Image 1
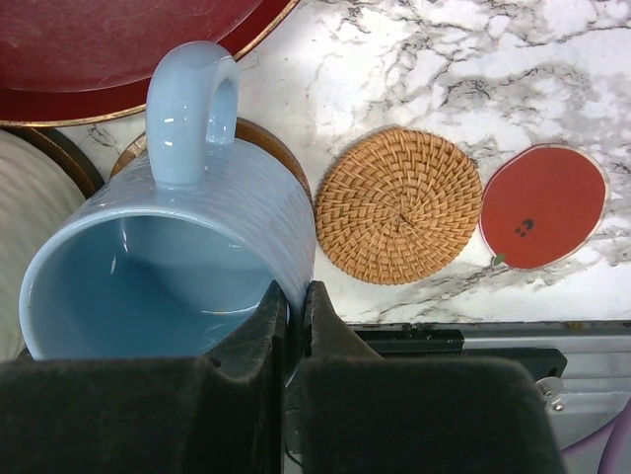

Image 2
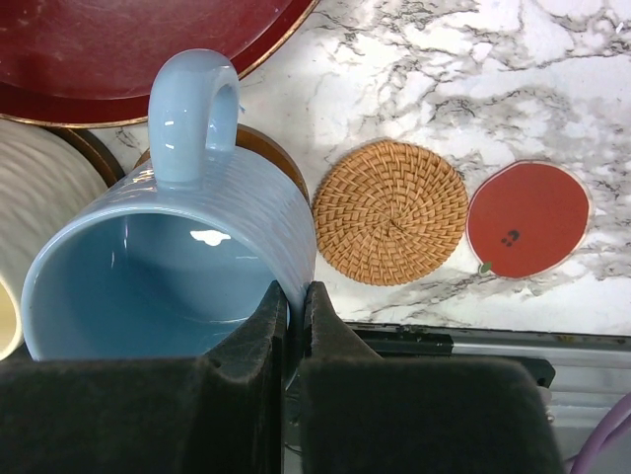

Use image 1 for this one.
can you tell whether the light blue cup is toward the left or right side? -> left
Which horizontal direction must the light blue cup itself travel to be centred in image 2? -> right
